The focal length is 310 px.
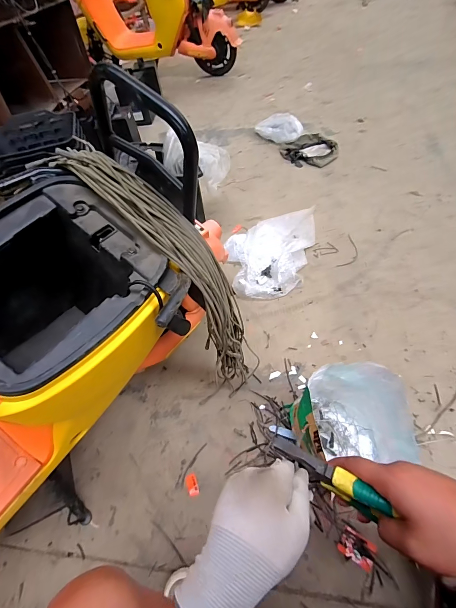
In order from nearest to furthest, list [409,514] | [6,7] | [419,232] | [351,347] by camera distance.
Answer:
[409,514]
[351,347]
[419,232]
[6,7]

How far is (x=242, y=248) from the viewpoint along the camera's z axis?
1.21 m

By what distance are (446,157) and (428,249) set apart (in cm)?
60.1

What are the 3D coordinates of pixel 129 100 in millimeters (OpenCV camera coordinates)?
(-615, -1280, 1944)

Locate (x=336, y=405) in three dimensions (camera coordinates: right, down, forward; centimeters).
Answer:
(28.2, 26.4, 80.9)

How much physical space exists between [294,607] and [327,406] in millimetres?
403

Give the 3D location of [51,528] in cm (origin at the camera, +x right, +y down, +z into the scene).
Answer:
(-41.2, 52.3, 72.3)

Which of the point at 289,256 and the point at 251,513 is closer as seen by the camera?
the point at 251,513

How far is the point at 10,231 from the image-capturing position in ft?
1.50

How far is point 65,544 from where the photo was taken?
702mm

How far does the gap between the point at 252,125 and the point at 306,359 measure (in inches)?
62.85

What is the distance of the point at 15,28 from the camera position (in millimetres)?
1506

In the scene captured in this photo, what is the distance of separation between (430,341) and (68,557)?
108.5 cm

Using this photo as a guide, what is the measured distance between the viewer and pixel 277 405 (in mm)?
857

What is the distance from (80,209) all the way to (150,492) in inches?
26.40

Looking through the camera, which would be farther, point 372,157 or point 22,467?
point 372,157

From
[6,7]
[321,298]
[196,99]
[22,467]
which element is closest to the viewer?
[22,467]

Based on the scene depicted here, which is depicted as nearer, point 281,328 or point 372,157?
point 281,328

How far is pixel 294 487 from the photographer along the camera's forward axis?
11.99 inches

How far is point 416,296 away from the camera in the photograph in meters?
1.04

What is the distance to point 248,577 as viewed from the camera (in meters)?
0.25

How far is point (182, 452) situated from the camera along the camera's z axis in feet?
2.66

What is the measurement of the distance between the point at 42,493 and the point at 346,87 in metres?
2.48
